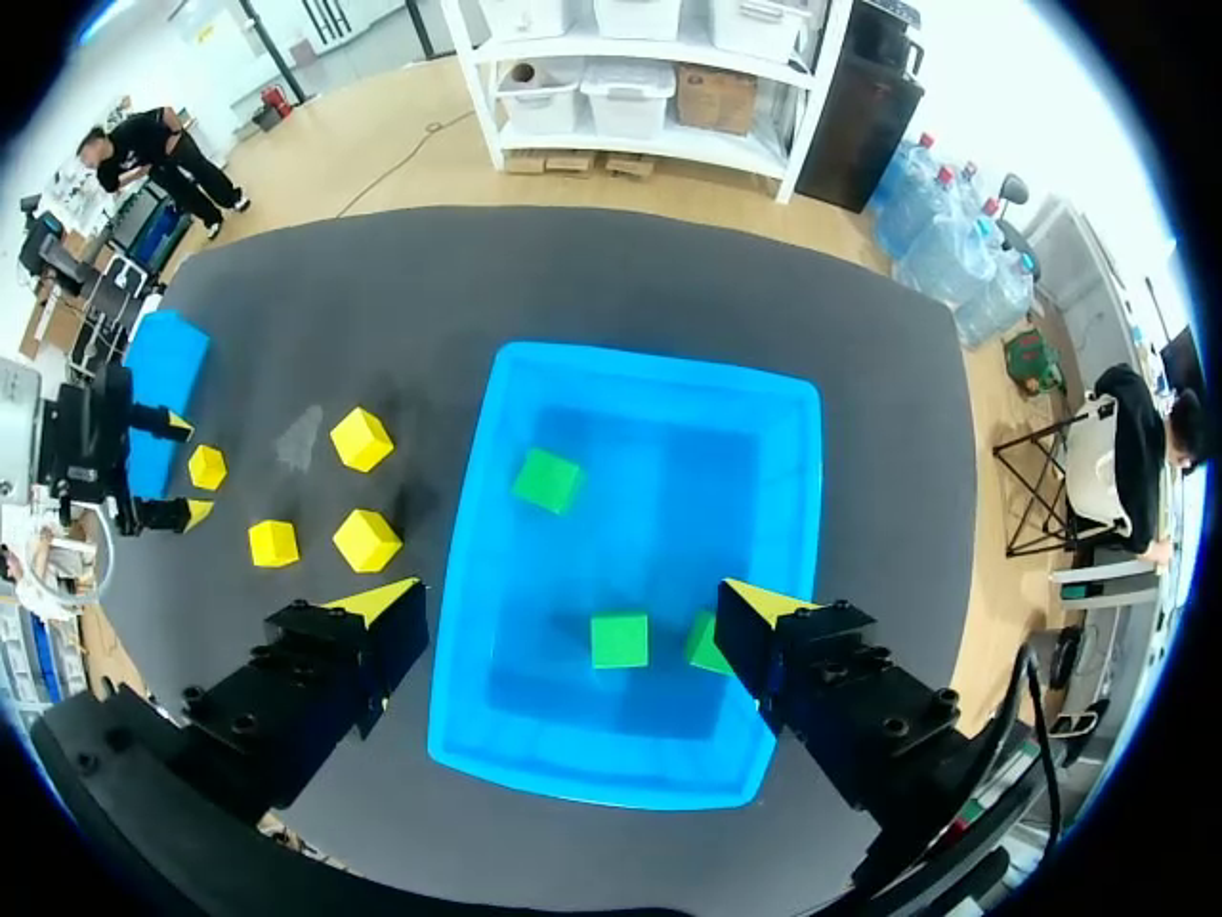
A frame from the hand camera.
A grasp on the green cube at x=548, y=478 requires a jaw opening of about 0.033 m.
Relative to the camera, the green cube at x=548, y=478 sits at a depth of 0.221 m.
The yellow cube at x=363, y=444 appears at a camera distance of 0.243 m.
